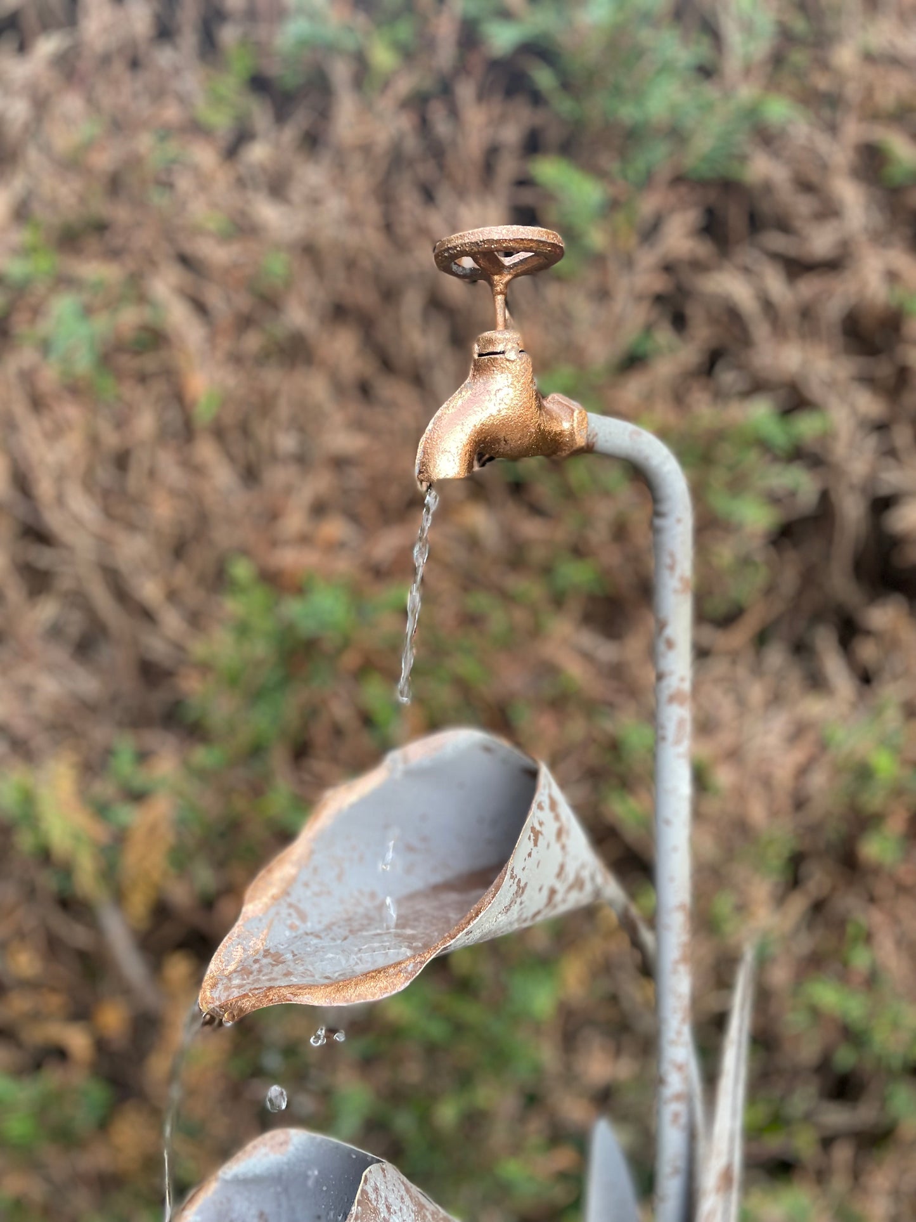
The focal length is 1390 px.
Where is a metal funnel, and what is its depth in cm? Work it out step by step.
Position in the image: (426, 887)
Endpoints: (206, 971), (566, 806)
Size in pixels = sqrt((566 - 206)^2 + (971 - 806)^2) = 396 px
Real size: about 17.8 cm
Depth = focal length * real size / size in pixels = 1390 * 17.8 / 396 = 62.5 cm
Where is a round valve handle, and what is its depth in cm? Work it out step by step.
Position in the image: (499, 257)
Endpoints: (436, 263), (562, 250)
Size in pixels = sqrt((562 - 436)^2 + (263 - 250)^2) = 127 px
Real size: about 5.2 cm
Depth = focal length * real size / size in pixels = 1390 * 5.2 / 127 = 56.9 cm
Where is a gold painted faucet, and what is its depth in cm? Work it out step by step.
Position in the image: (497, 369)
Endpoints: (490, 460), (504, 225)
Size in pixels = sqrt((504 - 490)^2 + (460 - 225)^2) = 235 px
Real size: about 9.9 cm
Depth = focal length * real size / size in pixels = 1390 * 9.9 / 235 = 58.6 cm
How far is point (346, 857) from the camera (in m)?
0.634
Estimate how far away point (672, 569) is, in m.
0.656
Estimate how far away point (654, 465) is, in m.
0.645
